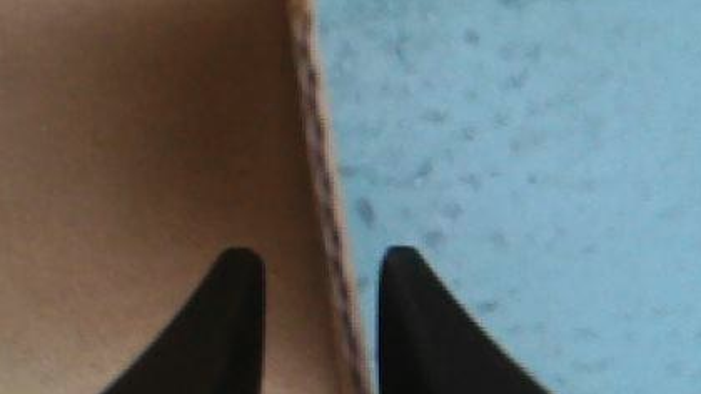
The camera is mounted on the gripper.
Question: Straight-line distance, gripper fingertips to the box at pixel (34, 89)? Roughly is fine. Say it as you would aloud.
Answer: six centimetres

